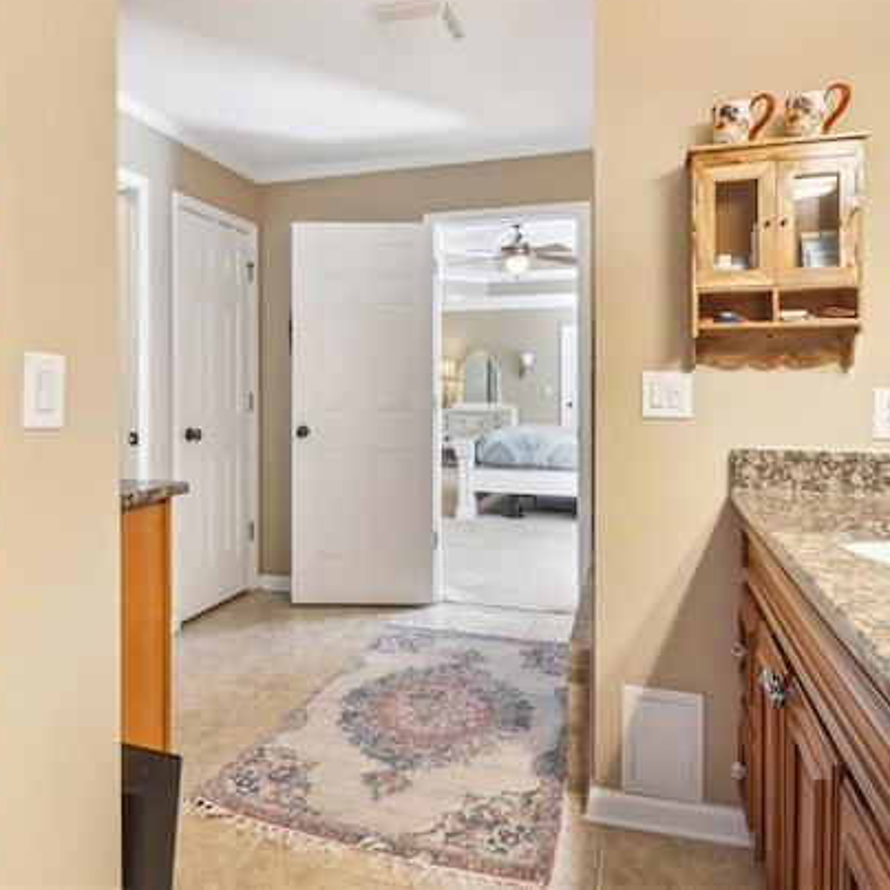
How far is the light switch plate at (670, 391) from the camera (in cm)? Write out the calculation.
Endpoints: (641, 395), (693, 395)
True span ≈ 13.5 cm
Span in the image = 693 − 641 = 52 px
Focal length ≈ 670 px
Depth = focal length × true span ÷ span in the image = 670 × 13.5 ÷ 52 = 173.9 cm
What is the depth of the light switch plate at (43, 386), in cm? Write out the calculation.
Endpoints: (45, 352), (42, 429)
True span ≈ 11.4 cm
Span in the image = √((45 − 42)² + (429 − 352)²) = 77 px
Depth = focal length × true span ÷ span in the image = 670 × 11.4 ÷ 77 = 99.2 cm
